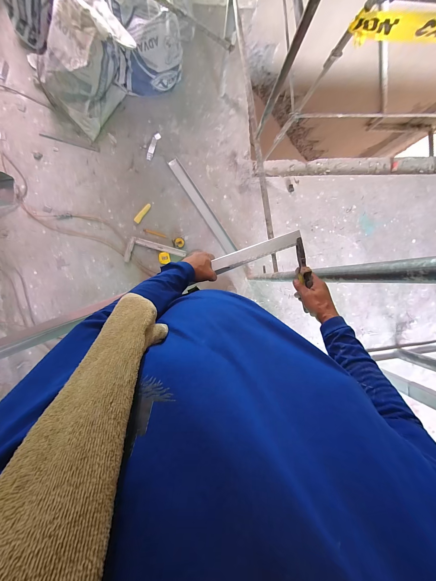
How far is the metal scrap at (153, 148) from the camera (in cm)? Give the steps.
Edges: (158, 132), (147, 160)
Actual size across the line of sight ≈ 17.9 cm
Size in the image = sqrt((158 - 147)^2 + (160 - 132)^2) = 30 px
Focal length ≈ 210 px
Depth = focal length * actual size / size in the image = 210 * 17.9 / 30 = 125.3 cm
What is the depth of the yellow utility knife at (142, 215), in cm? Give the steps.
Edges: (149, 203), (135, 223)
Actual size across the line of sight ≈ 14.8 cm
Size in the image = sqrt((149 - 135)^2 + (223 - 203)^2) = 24 px
Depth = focal length * actual size / size in the image = 210 * 14.8 / 24 = 129.5 cm
